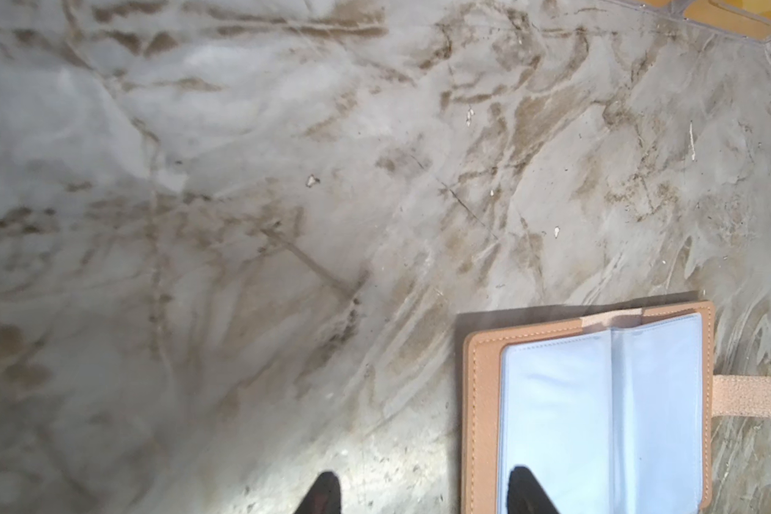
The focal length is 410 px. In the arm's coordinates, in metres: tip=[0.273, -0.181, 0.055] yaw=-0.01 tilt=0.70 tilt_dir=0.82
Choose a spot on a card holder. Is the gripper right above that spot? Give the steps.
Card holder: pixel (600, 422)
Going straight down, the gripper lands at: (359, 429)
Error right in the image: about 0.101 m
Error up in the image: about -0.012 m
Image right, in the arm's axes = (cos(yaw), sin(yaw)) = (cos(-0.01), sin(-0.01)) = (1.000, -0.010)
Image up, in the arm's axes = (-sin(yaw), cos(yaw)) = (0.010, 1.000)
Move = error right * image right + error up * image up = 0.101 * (1.000, -0.010) + (-0.012) * (0.010, 1.000) = (0.101, -0.013) m
Goal = tip + move = (0.273, -0.181) + (0.101, -0.013) = (0.374, -0.194) m
Length of the move = sqrt(0.101^2 + (-0.013)^2) = 0.102 m
Lined up (within 0.02 m)? 0.102 >= 0.02, so no
